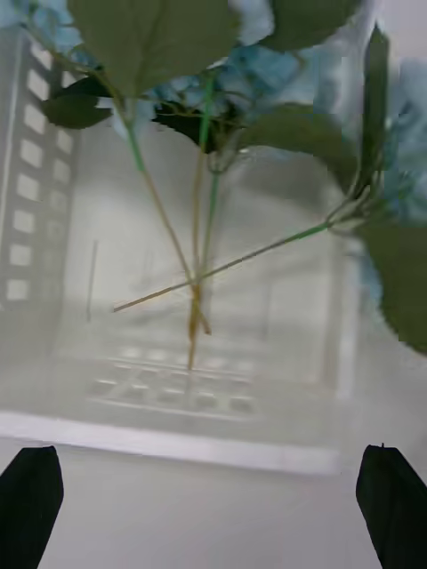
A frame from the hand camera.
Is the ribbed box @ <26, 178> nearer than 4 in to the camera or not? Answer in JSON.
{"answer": false}

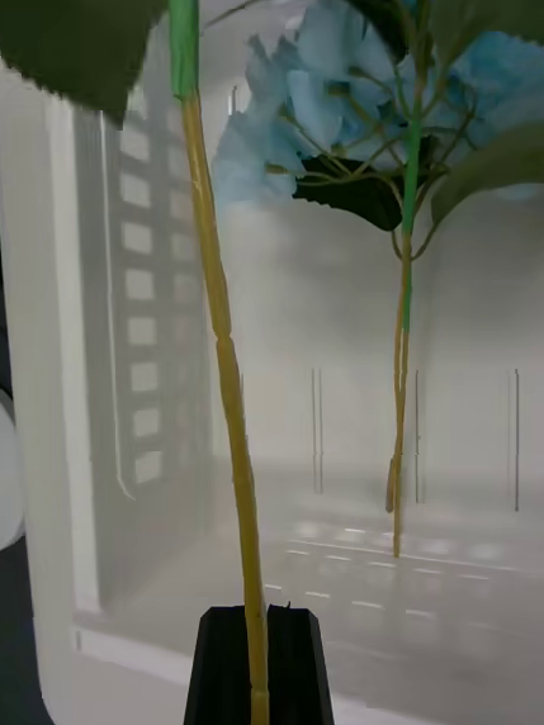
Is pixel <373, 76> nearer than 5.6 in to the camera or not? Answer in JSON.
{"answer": false}

